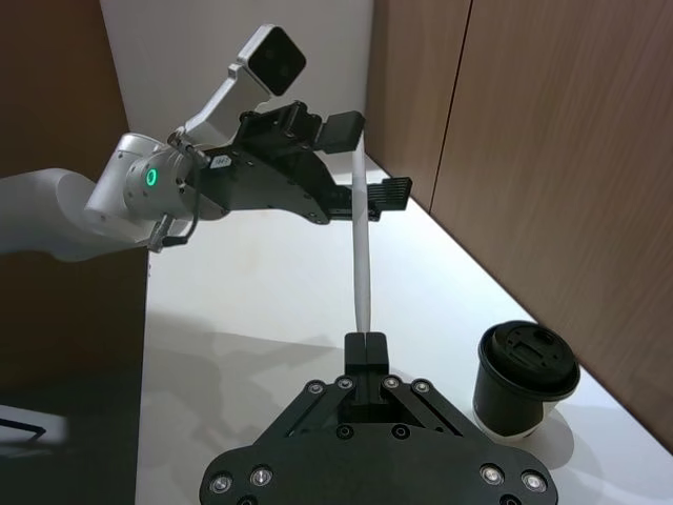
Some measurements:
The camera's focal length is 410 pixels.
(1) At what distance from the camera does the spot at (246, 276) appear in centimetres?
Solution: 60.7
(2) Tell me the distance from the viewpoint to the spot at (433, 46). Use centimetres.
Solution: 70.4
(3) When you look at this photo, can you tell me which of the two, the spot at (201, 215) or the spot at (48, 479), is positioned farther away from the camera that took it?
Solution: spot at (48, 479)
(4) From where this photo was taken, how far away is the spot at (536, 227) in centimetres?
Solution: 54.4
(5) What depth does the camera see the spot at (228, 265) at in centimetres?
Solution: 62.6
